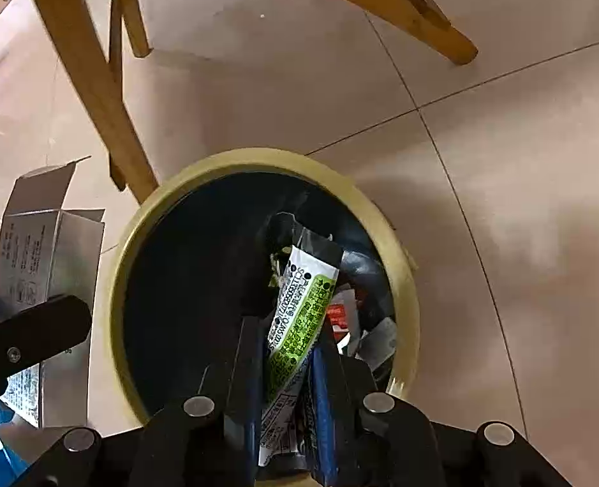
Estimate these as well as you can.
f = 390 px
| how much farther the point at <333, 22> is than the point at <585, 247> (inches) | 6 |
| the point at <215, 52> vs the point at <485, 270> closest | point at <485, 270> |
| the point at <106, 90> distance to camera (inches) | 13 |
| camera depth of the point at <462, 51> (inches) | 16 |
| the point at <171, 437> observed depth (inches) | 3 |
| direct distance the point at <485, 270>–the point at <215, 52> (inches) | 21 |
